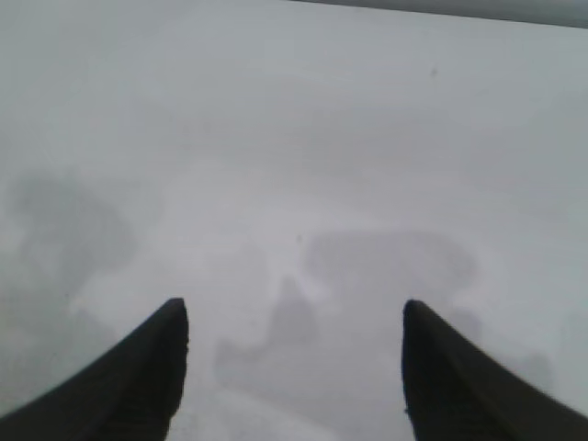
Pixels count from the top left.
How far apart are the spot at pixel (216, 86) and the spot at pixel (367, 32) in real space, point to point, in metres? No need to be exact. Format: JSON -> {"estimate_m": 0.10}
Checking: how far is the spot at pixel (344, 31) from my camera right now, in metres? No need to be exact. Format: JSON -> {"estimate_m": 0.31}
distance camera the spot at pixel (405, 428)
Answer in metres. No need to be exact. Format: JSON -> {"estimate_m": 0.24}
How much distance separates the camera from the spot at pixel (543, 91), in metres? No need to be exact. Format: JSON -> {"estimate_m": 0.27}
What's the distance from my viewpoint to the spot at pixel (444, 175), in metres? No need to be exact. Format: JSON -> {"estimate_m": 0.27}
depth of the spot at pixel (216, 86)
Answer in metres. No need to be exact. Format: JSON -> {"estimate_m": 0.32}
How far does the spot at pixel (367, 32) lie from the point of view of this shot, in metres? No need to be exact. Format: JSON -> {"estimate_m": 0.31}
